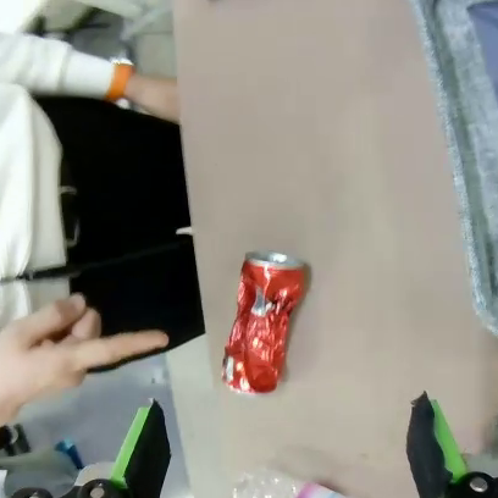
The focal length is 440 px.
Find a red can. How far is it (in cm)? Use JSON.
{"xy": [272, 283], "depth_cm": 35.9}
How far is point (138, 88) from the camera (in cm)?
48.7
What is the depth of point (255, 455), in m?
0.449
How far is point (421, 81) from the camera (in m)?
0.307
